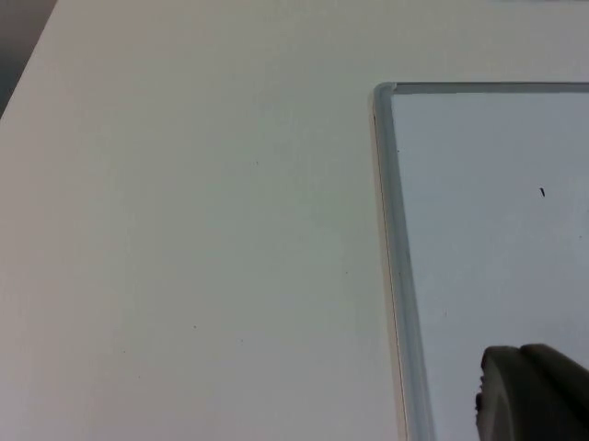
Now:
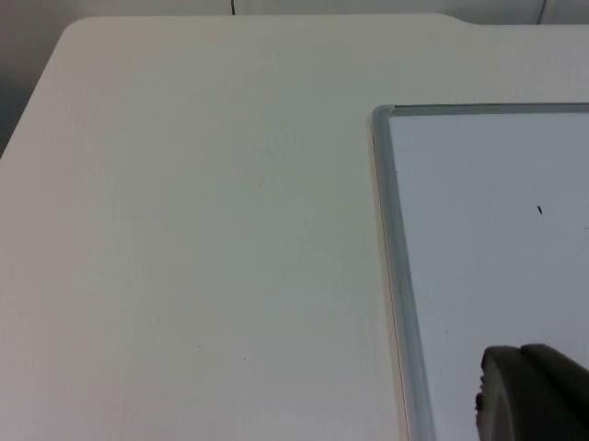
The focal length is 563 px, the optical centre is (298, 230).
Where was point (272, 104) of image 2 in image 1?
[272, 79]
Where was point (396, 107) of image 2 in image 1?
[398, 84]
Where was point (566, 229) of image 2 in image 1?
[568, 213]
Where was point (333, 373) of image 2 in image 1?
[330, 355]
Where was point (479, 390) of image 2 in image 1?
on the gripper
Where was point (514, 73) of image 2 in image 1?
[520, 52]
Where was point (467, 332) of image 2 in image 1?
[466, 316]
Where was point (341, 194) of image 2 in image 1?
[341, 174]
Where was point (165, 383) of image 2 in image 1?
[160, 363]
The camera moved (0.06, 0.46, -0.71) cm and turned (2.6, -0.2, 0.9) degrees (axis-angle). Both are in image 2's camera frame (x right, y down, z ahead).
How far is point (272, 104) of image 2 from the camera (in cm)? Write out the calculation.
Same point in image 1: (272, 79)
Lens distortion: small
Corrected for the turn = (272, 79) rotated by (-2.6, 0.2, -0.9) degrees = (272, 107)
Shift in y = 107 - 104 = 3 px, too small to triangulate
Depth: about 61.9 cm
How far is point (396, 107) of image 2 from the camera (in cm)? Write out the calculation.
Same point in image 1: (398, 84)
Lens distortion: small
Corrected for the turn = (398, 84) rotated by (-2.6, 0.2, -0.9) degrees = (397, 109)
Shift in y = 109 - 107 = 2 px, too small to triangulate
Depth: about 60.7 cm
